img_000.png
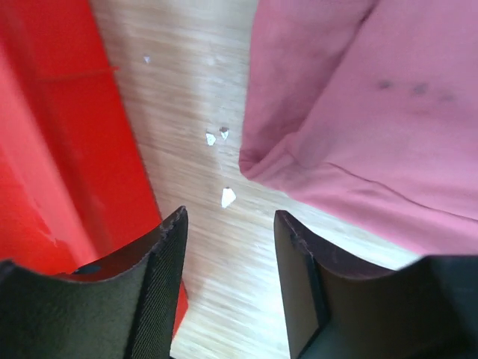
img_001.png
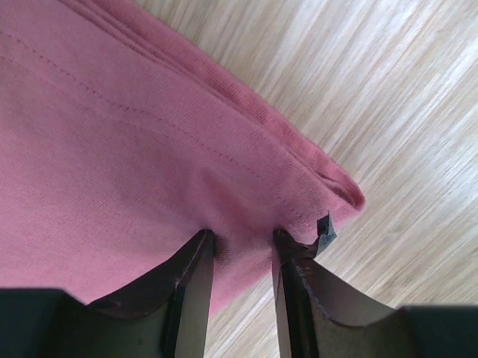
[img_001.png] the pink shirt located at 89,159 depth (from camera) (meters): 0.13
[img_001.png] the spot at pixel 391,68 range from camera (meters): 0.12
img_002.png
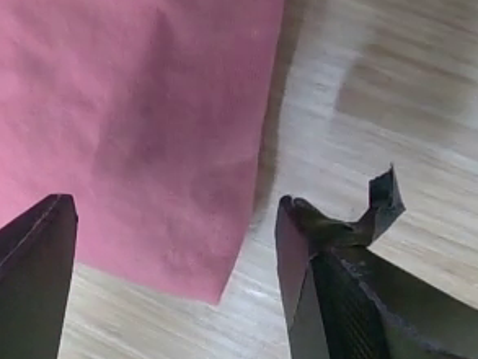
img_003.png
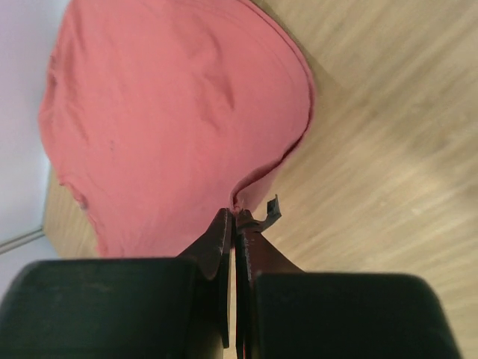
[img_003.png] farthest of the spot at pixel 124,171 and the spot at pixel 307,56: spot at pixel 124,171
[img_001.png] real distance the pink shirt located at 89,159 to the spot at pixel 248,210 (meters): 0.06
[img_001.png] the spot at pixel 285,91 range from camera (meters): 0.12
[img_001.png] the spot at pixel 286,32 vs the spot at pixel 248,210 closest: spot at pixel 286,32
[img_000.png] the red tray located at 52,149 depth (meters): 0.13
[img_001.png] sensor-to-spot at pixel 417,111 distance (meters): 0.13
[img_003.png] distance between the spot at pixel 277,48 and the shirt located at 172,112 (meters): 0.16
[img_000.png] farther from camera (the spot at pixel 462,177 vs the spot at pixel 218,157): spot at pixel 218,157
